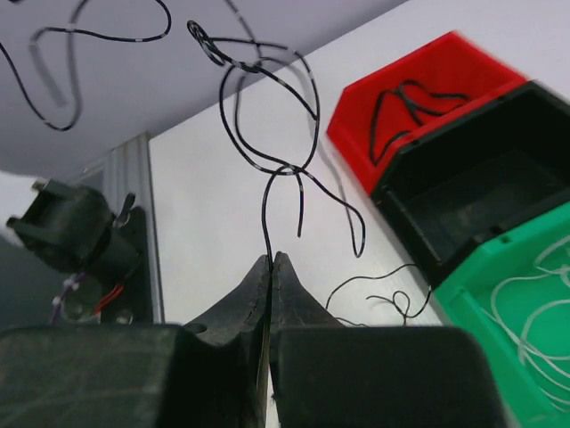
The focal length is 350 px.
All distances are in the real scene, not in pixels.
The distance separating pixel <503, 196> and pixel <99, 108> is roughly 62.0 centimeters.
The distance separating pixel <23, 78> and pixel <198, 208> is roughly 34.4 centimeters.
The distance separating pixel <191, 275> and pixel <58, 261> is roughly 14.5 centimeters.
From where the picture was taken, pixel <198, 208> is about 49.6 centimeters away.
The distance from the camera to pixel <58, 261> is 37.9 centimeters.
